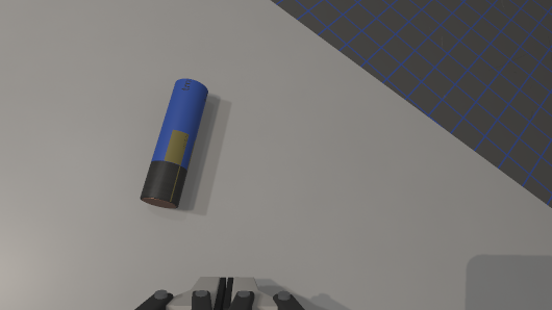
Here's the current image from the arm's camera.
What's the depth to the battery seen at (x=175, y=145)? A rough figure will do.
174 mm
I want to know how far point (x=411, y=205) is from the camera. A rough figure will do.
210 mm
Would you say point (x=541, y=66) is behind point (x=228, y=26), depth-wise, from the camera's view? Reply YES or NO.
YES
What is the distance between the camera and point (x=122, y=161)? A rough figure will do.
184 mm
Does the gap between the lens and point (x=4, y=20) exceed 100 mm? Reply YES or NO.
YES
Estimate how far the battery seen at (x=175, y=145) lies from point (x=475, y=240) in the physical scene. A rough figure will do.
171 mm
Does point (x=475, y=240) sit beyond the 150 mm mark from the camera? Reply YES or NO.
YES
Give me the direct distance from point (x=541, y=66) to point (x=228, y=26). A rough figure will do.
223 mm
